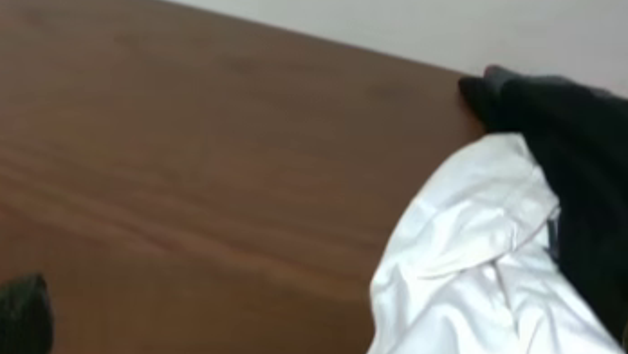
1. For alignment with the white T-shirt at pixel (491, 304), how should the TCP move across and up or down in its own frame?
The gripper should go 0.079 m right and 0.147 m down.
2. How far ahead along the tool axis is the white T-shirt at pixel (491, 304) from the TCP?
It's 0.165 m.
